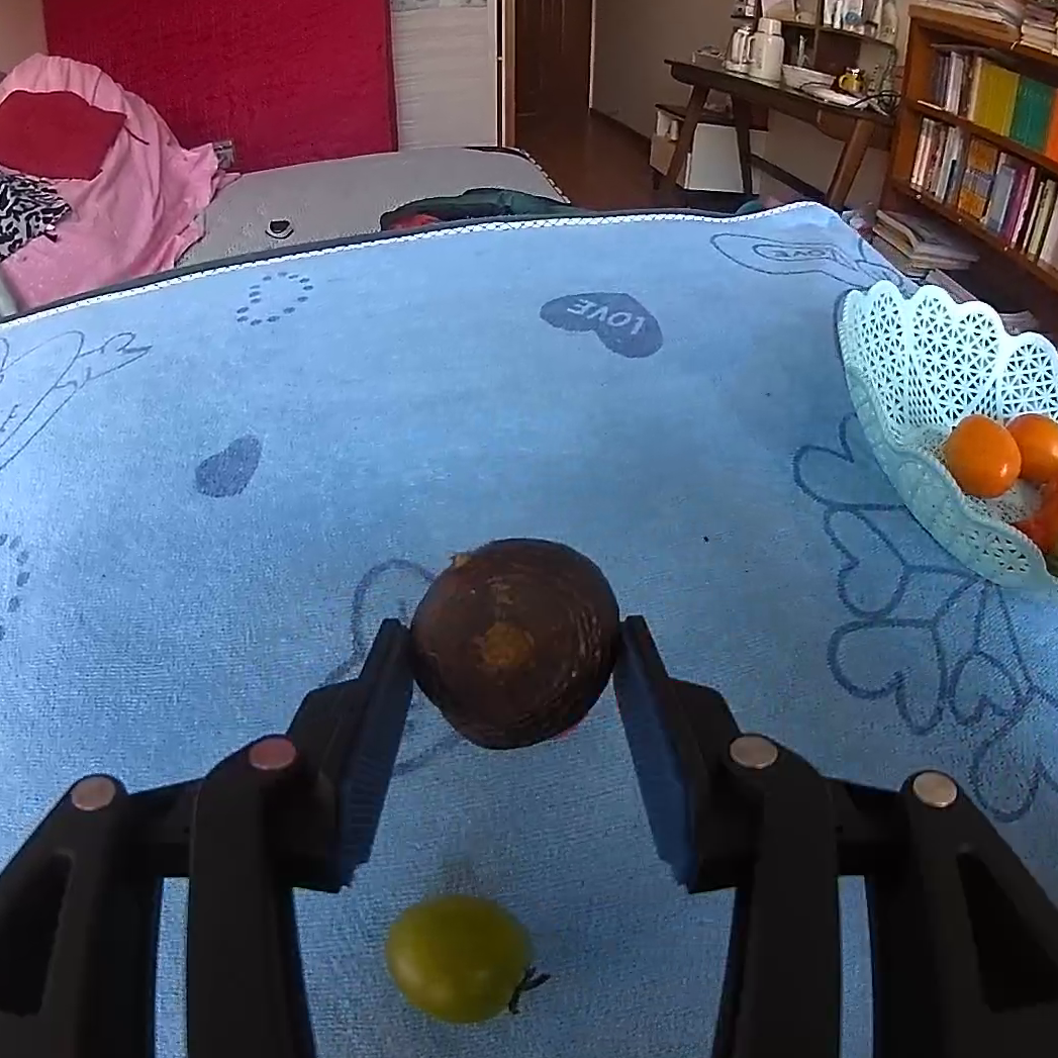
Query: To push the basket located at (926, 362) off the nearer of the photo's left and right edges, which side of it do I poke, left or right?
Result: left
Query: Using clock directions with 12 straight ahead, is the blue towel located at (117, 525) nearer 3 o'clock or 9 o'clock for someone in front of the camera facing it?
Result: 3 o'clock
